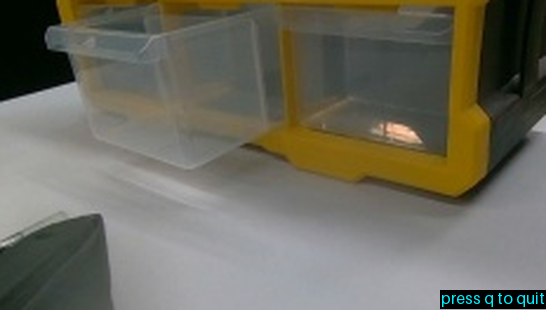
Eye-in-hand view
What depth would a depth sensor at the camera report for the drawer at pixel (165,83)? 289 mm
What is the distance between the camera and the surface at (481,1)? 239 mm
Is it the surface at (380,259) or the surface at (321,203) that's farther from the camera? the surface at (321,203)
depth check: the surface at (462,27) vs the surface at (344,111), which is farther the surface at (344,111)
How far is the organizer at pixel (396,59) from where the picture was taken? 290 mm
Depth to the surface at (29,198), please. 352 mm
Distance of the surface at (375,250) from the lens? 254 mm
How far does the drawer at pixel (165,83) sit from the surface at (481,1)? 166 mm
